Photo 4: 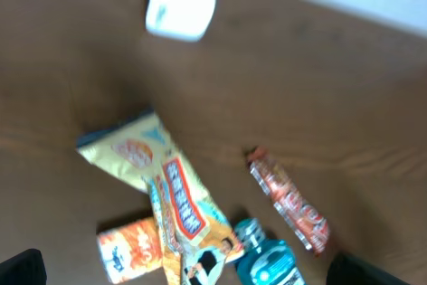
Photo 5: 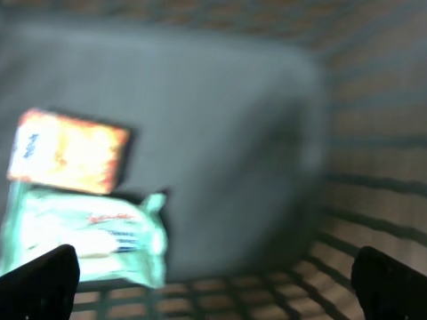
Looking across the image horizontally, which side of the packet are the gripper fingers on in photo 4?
left
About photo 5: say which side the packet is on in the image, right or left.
left
